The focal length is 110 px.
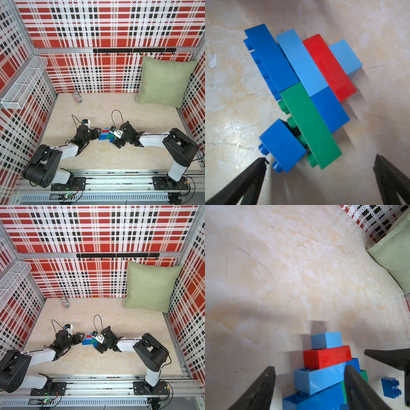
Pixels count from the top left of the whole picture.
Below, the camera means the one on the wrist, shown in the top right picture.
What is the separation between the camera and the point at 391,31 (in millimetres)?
151

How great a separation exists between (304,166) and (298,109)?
5.6 centimetres

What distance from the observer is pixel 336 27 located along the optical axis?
0.498 ft

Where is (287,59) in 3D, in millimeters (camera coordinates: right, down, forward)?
(-18, -37, 107)

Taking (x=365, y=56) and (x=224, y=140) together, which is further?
(x=365, y=56)

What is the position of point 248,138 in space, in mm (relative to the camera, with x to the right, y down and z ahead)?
(-57, 32, 120)

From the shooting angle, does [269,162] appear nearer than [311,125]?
No

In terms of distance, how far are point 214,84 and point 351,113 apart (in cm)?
15.1

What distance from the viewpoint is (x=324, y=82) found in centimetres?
10.0

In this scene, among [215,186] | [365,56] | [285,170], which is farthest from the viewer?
[365,56]

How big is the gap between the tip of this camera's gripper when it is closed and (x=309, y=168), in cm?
2.1

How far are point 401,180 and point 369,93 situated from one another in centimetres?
8.7

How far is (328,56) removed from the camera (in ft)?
0.349

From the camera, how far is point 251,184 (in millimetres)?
84

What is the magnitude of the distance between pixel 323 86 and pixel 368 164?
8.7cm

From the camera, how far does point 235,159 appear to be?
0.115 metres

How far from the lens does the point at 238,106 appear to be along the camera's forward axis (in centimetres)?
12.7

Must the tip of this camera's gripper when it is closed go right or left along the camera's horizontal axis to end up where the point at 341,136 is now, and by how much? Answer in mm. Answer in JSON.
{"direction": "right", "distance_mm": 26}

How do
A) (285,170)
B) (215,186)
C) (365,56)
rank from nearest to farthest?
(285,170) < (215,186) < (365,56)

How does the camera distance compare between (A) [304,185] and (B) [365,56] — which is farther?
(B) [365,56]

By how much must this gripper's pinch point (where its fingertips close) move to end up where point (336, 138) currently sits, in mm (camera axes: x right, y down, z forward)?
(21, -14, 23)

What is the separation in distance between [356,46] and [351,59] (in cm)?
5.4

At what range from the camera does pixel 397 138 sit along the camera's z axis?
0.117m

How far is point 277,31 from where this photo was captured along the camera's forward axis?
15.0cm

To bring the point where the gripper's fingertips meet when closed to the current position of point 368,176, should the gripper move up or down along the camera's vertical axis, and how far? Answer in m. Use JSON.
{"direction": "down", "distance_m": 0.019}

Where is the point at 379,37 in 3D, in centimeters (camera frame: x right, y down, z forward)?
(10.1, -8.4, 14.8)

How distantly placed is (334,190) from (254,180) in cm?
7.1
